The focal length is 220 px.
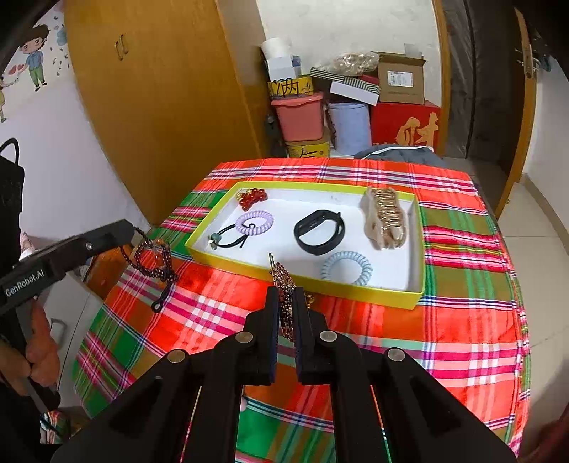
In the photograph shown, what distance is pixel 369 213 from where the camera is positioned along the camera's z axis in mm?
271

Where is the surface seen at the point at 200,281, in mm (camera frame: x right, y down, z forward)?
(-106, 54, 264)

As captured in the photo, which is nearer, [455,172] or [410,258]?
[410,258]

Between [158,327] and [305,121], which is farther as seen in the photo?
[305,121]

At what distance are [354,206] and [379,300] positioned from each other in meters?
0.153

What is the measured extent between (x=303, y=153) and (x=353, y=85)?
39.7 cm

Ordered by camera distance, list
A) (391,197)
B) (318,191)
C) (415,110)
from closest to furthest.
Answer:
(391,197) → (318,191) → (415,110)

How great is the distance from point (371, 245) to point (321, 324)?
0.604 feet

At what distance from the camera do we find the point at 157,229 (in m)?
0.370

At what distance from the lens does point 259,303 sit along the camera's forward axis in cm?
22.8

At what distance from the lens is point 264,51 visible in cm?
70.3

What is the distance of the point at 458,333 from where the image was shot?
14.8 centimetres

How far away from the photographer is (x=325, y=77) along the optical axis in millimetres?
745

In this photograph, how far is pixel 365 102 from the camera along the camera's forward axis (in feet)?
2.514

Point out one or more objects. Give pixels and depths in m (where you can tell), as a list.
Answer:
- dark bead bracelet [153,258]
- glittery hairpin [283,276]: 0.140 m
- yellow-rimmed tray [306,276]

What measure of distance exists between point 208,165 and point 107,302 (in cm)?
67.6

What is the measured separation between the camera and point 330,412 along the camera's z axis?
137mm

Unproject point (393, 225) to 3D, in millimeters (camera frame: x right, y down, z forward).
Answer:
(113, -13, 205)
